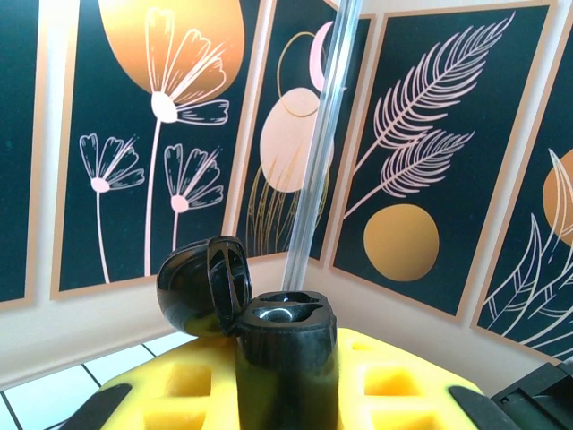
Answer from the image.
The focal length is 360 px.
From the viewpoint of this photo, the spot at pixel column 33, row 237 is 19.0 inches away.
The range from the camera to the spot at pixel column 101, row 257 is 22.2 inches.
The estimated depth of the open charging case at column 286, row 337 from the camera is 2.6 inches.
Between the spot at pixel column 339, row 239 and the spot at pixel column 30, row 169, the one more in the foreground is the spot at pixel column 30, row 169.
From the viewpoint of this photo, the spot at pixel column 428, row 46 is 29.7 inches away.
